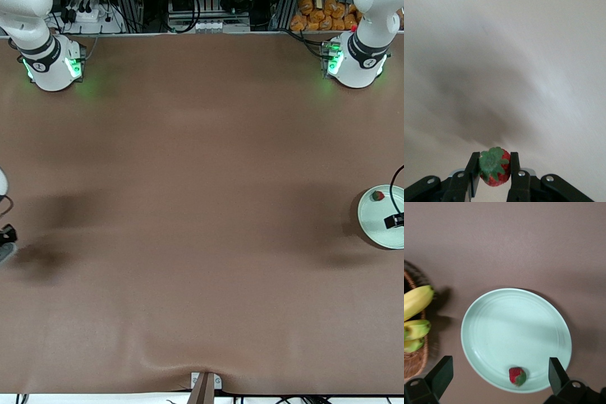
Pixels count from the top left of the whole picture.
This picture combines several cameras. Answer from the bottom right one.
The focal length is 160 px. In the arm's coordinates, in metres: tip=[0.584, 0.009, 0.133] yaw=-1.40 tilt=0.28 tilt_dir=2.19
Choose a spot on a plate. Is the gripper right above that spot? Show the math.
Plate: at (514, 328)
Going straight down, the gripper lands at: (524, 323)
Gap right in the image ≈ -0.019 m
Gap up in the image ≈ -0.011 m
Image right, in the arm's axes = (cos(yaw), sin(yaw)) = (cos(-1.40), sin(-1.40)) = (0.170, -0.985)
Image up, in the arm's axes = (-sin(yaw), cos(yaw)) = (0.985, 0.170)
Move = gap right × image right + gap up × image up = -0.019 × (0.170, -0.985) + (-0.011) × (0.985, 0.170) = (-0.014, 0.017) m
Goal = tip + move = (0.584, 0.009) + (-0.014, 0.017) = (0.570, 0.026) m
Length of the move = √((-0.014)² + 0.017²) = 0.022 m
Lined up (within 0.02 m)? 0.022 ≥ 0.02, so no
